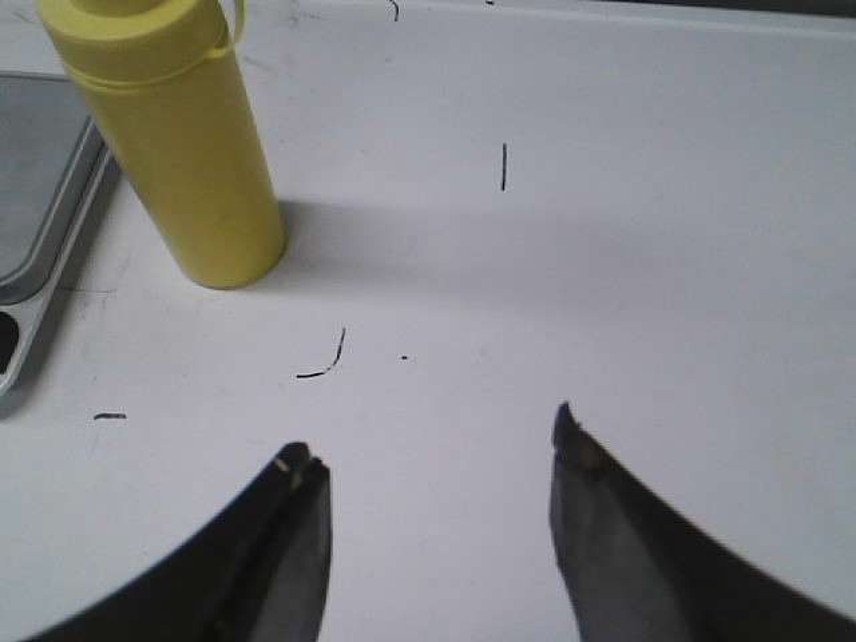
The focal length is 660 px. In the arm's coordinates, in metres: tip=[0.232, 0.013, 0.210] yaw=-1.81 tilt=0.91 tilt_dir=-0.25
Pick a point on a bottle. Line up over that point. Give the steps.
Bottle: at (153, 66)
Spot straight below the gripper: (433, 621)
Error right in the image ≈ -0.098 m
Error up in the image ≈ 0.163 m
Image right, in the arm's axes = (cos(yaw), sin(yaw)) = (cos(-1.81), sin(-1.81)) = (-0.237, -0.972)
Image up, in the arm's axes = (-sin(yaw), cos(yaw)) = (0.972, -0.237)
Move = error right × image right + error up × image up = -0.098 × (-0.237, -0.972) + 0.163 × (0.972, -0.237) = (0.182, 0.057) m
Goal = tip + move = (0.232, 0.013) + (0.182, 0.057) = (0.414, 0.070) m
Distance to move = √(0.182² + 0.057²) = 0.191 m
Lined up to begin with (within 0.02 m)? 0.191 ≥ 0.02, so no
